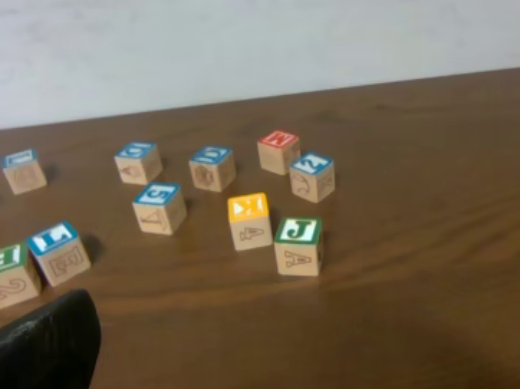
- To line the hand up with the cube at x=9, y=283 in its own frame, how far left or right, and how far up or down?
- Left 22.0 centimetres / down 13.8 centimetres
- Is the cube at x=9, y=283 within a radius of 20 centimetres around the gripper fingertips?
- No
